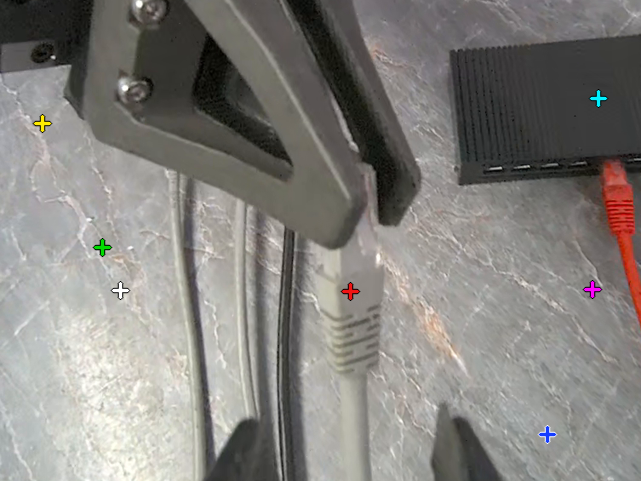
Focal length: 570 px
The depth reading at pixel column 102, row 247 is 347 mm.
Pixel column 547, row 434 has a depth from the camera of 278 mm.
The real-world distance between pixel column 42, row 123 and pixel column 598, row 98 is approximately 341 mm.
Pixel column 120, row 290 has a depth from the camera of 337 mm.
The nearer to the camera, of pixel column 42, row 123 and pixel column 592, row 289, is pixel column 592, row 289.
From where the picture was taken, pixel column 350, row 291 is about 127 mm away.
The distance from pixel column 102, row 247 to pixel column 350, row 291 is 257 mm.
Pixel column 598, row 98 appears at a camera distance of 286 mm.
